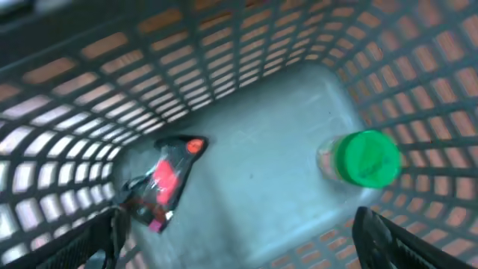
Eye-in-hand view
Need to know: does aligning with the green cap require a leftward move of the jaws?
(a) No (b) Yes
a
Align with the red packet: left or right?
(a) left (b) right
a
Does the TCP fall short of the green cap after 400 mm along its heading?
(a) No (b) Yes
a
